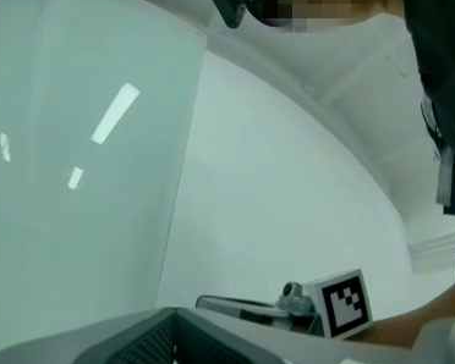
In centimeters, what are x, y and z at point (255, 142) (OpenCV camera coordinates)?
(11.3, -15.5, 74.7)

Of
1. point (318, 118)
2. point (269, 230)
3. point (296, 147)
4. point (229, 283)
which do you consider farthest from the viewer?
point (318, 118)

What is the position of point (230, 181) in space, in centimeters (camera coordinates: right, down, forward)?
(1.0, -0.2, 58.8)

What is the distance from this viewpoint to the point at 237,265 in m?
0.48

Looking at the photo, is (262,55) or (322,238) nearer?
(322,238)

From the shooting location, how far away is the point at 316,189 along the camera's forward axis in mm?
848

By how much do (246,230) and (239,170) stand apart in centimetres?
20.0

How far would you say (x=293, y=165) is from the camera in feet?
2.71

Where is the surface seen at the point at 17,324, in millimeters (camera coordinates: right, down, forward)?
(-439, 295, 153)

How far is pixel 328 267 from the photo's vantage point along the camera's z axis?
0.70 m

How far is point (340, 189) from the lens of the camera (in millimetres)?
1001

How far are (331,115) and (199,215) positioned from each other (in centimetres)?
135.3

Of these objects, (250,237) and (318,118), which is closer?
(250,237)

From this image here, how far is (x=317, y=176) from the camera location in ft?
2.96

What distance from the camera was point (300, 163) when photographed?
86.2cm

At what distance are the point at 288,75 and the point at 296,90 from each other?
0.343ft

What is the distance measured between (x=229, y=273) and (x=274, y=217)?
25.6 cm

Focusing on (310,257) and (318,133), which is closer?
(310,257)

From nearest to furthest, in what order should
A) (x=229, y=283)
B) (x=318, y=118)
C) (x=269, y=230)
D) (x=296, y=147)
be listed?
1. (x=229, y=283)
2. (x=269, y=230)
3. (x=296, y=147)
4. (x=318, y=118)

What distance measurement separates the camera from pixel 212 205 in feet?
1.69

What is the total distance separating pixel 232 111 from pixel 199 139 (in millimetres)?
240

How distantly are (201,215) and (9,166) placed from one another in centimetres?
54.5

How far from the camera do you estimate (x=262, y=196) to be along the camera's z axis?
0.64 m
